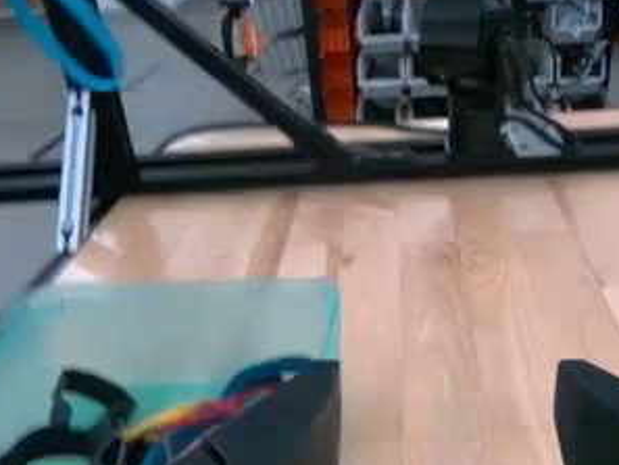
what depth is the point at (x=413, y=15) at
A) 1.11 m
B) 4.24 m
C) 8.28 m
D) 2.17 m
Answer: D
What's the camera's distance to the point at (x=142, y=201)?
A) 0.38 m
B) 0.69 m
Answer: B
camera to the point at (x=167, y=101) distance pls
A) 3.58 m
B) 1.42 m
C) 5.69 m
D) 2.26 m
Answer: A
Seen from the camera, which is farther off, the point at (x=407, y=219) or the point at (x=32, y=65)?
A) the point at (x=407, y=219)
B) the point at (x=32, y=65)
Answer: B
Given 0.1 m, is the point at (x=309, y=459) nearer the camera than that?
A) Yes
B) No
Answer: A
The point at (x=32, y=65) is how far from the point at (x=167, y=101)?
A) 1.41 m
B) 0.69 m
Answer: A
